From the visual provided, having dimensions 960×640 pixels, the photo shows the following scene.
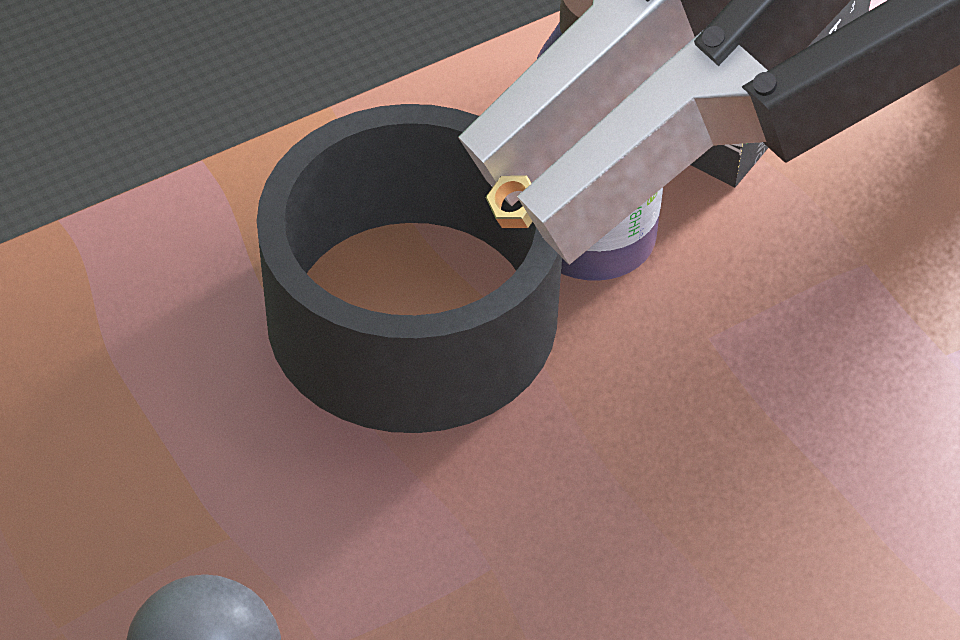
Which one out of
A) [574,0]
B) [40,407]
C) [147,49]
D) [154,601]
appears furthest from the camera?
[147,49]

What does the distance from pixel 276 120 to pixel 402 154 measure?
3.420 feet

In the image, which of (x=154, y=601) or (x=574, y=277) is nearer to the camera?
(x=154, y=601)

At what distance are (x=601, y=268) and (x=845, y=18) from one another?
13.0cm

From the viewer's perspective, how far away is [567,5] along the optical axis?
2.032 ft

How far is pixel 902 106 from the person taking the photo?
29.32 inches

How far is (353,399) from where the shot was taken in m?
0.649

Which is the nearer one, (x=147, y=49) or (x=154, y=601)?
(x=154, y=601)

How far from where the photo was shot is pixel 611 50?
436mm

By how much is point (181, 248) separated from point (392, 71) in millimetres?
1060

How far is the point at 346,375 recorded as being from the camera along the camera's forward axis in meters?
0.640

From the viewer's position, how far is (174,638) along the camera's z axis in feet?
1.857

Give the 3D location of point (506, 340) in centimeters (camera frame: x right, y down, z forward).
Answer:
(0.8, 0.6, 63.7)

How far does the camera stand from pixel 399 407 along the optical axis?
0.647 meters

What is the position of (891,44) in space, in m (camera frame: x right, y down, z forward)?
(0.080, -0.054, 0.419)

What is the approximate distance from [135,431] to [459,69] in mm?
184

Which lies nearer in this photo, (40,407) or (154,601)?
(154,601)

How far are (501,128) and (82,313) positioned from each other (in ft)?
0.928

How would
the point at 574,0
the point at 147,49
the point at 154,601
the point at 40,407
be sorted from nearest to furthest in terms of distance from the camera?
the point at 154,601 < the point at 574,0 < the point at 40,407 < the point at 147,49

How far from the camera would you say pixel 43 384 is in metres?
0.666

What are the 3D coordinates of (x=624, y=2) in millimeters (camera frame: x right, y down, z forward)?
(29, -65, 438)

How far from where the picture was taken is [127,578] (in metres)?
0.624

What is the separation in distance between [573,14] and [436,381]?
0.115 m
